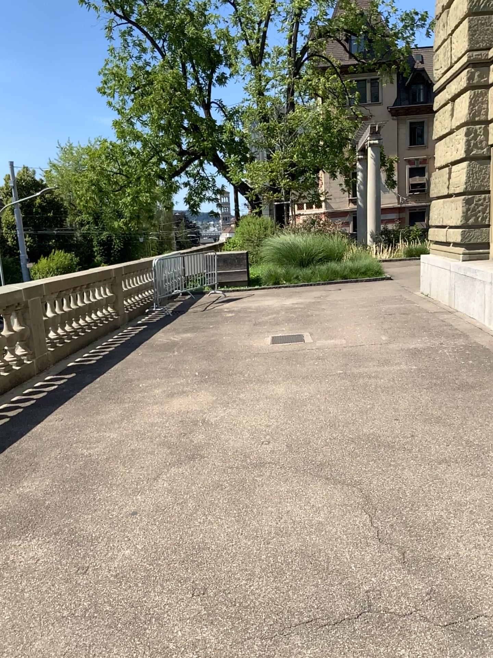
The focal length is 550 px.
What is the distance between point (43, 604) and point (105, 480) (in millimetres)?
1170

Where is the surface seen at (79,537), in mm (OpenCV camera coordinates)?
(-880, 1142, 2910)

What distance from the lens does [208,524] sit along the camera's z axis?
2912 millimetres

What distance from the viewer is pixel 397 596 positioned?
223 cm

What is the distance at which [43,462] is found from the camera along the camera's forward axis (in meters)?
3.92

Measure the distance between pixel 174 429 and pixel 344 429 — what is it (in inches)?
52.1

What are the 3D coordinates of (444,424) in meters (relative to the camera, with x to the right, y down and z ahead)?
(1.42, 0.73, 3.91)

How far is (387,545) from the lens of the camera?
258 centimetres

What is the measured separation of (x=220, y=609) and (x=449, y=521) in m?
1.22

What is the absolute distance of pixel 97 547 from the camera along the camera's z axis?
110 inches

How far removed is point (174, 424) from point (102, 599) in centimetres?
209

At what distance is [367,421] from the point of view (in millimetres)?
4121

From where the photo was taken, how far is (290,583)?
93.3 inches

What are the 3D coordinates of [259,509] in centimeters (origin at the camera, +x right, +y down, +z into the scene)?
(8, 103, 302)

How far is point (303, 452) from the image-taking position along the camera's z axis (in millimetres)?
3699

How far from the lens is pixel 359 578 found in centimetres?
236
